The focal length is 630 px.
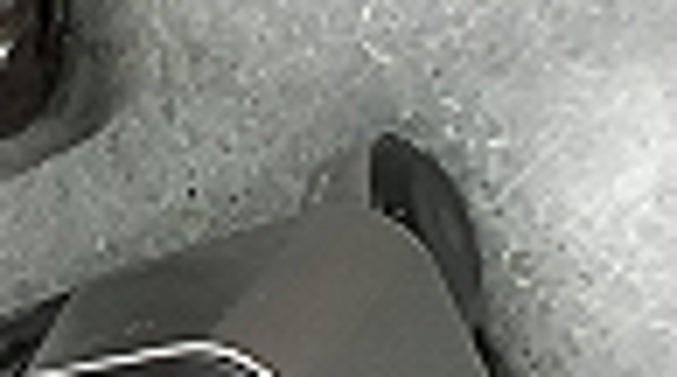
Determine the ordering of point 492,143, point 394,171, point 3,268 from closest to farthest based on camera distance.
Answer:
point 394,171 → point 492,143 → point 3,268

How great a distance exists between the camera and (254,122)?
50.8cm

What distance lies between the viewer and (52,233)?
64.0cm

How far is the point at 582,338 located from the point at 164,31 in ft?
1.31

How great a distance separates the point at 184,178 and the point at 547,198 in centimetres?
30.2

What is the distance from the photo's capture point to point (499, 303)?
471 mm

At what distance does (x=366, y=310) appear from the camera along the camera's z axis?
265mm

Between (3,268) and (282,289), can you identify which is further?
(3,268)

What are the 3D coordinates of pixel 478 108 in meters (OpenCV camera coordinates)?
(0.095, -0.055, 0.437)

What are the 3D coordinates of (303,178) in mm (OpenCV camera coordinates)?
(-29, -9, 505)

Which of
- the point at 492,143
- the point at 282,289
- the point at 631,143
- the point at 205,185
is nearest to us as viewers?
the point at 282,289

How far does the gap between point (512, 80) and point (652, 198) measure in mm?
115

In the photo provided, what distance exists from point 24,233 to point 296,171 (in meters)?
0.34

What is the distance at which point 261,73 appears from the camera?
1.619 ft

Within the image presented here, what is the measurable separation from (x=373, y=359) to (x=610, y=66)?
257 mm

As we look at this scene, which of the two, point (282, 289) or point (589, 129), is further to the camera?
point (589, 129)

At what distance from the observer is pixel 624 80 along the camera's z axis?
0.40 meters

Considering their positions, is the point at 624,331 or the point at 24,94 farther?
the point at 24,94

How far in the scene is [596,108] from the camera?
1.342ft

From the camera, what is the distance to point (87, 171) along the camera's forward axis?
59.6cm

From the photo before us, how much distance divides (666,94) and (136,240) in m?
0.46

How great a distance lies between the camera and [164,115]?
21.35 inches

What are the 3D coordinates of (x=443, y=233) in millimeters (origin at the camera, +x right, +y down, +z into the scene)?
(63, 27, 388)
